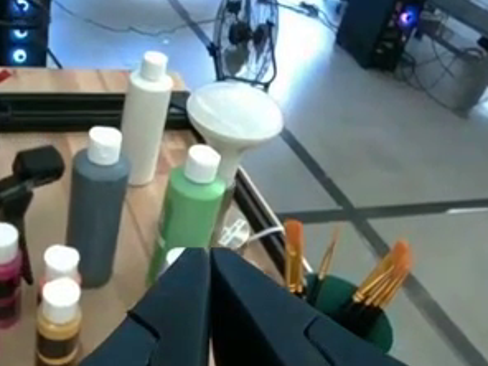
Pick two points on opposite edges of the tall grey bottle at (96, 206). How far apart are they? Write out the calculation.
True size ≈ 4.4 cm
Edge pixels: (70, 204), (121, 209)
Size in pixels = √((121 − 70)² + (209 − 204)²) = 51 px
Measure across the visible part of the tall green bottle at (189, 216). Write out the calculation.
True size ≈ 4.7 cm
Edge pixels: (161, 210), (214, 223)
Size in pixels = √((214 − 161)² + (223 − 210)²) = 55 px
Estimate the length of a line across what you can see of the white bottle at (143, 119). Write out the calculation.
True size ≈ 16.3 cm
Edge pixels: (132, 185), (156, 52)
Size in pixels = √((156 − 132)² + (185 − 52)²) = 135 px
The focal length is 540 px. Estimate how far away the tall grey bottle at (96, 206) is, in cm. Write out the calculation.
Depth = focal length × true size / size in pixels = 540 × 4.4 / 51 = 46.6 cm
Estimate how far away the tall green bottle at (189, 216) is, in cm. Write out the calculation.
Depth = focal length × true size / size in pixels = 540 × 4.7 / 55 = 46.1 cm
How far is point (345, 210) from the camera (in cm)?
214.4
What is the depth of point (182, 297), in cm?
8.1
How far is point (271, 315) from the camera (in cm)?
7.5
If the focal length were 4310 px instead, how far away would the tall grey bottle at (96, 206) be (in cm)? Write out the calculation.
Depth = focal length × true size / size in pixels = 4310 × 4.4 / 51 = 371.8 cm
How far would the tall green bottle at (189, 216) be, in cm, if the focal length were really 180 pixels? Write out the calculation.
Depth = focal length × true size / size in pixels = 180 × 4.7 / 55 = 15.4 cm
